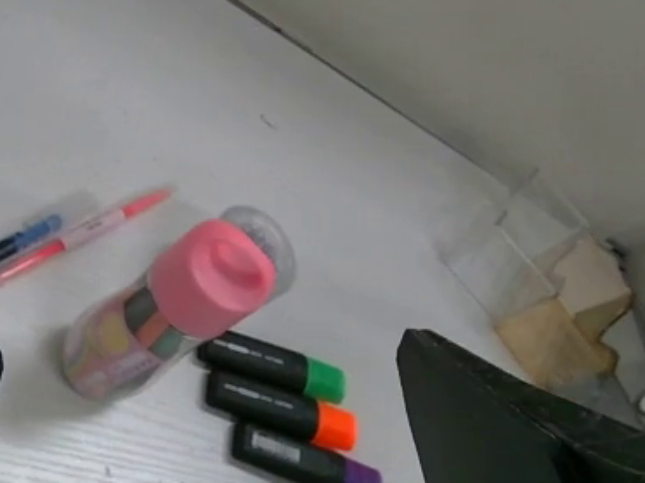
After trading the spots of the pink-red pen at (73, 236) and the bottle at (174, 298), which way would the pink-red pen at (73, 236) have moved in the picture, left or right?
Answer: right
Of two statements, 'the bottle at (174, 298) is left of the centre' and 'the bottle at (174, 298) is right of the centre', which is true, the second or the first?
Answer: the first
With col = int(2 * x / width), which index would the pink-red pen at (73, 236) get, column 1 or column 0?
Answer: column 0
